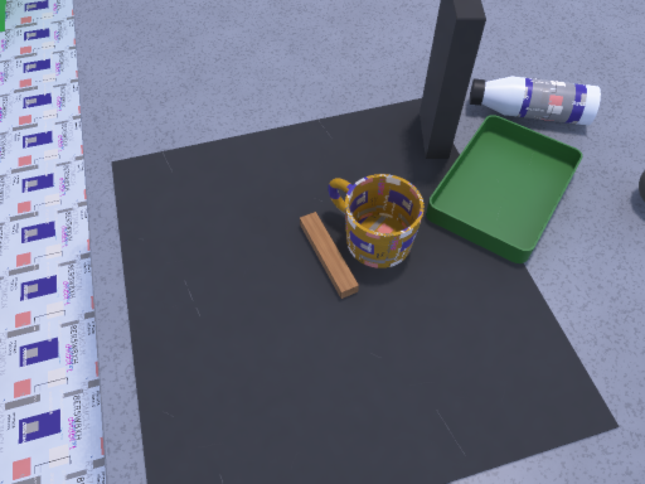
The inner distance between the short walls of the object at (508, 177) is 0.157 meters.
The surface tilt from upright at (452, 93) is 0°.
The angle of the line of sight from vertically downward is 35°.
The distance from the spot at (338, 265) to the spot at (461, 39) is 0.237 meters.
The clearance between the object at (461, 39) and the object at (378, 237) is 0.091 meters.
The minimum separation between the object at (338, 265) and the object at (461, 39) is 0.151 meters.
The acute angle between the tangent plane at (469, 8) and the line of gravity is 90°.
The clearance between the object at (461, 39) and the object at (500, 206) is 0.013 meters.
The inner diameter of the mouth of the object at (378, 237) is 0.067 meters.
